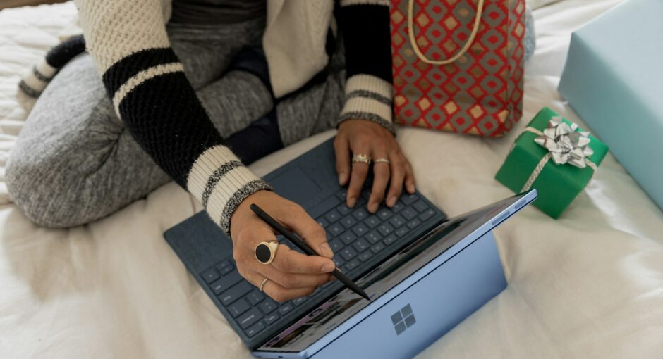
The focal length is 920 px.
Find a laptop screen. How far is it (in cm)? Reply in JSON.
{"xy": [382, 278], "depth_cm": 87.0}
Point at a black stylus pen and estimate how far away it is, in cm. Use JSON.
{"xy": [306, 248], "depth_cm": 82.6}
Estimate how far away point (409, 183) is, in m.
1.017
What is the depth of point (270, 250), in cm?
81.2
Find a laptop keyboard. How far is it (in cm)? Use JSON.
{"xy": [348, 251], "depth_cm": 96.7}
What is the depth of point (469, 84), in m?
1.030
